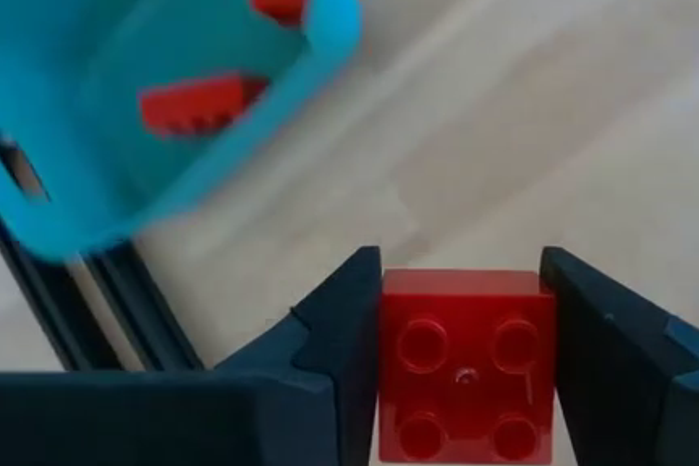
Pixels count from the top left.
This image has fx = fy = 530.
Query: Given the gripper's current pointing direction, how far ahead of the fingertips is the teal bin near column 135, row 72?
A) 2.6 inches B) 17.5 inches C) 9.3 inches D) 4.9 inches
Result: C)
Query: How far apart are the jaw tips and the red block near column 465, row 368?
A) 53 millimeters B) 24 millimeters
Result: B)
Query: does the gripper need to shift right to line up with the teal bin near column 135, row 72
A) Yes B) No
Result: B)
